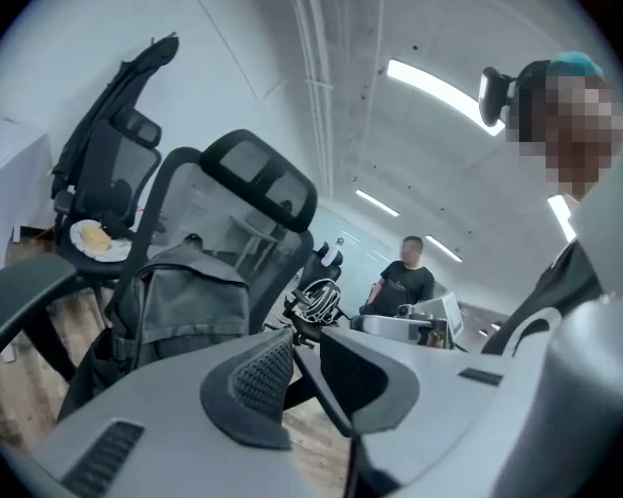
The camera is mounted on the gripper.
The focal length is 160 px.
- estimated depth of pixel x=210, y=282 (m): 0.272
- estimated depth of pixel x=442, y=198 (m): 3.246
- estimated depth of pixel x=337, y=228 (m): 4.812
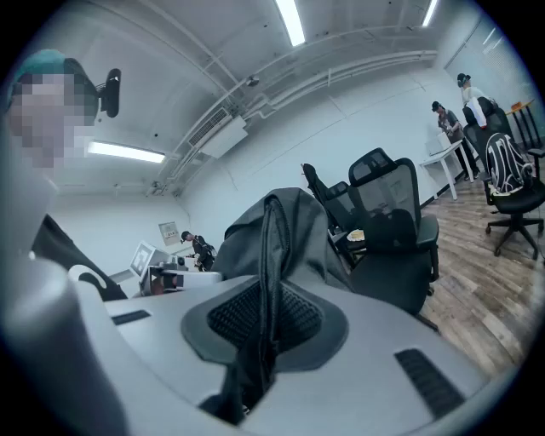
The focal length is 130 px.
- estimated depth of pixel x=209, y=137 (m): 1.982
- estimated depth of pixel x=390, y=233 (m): 0.709
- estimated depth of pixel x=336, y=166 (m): 2.046
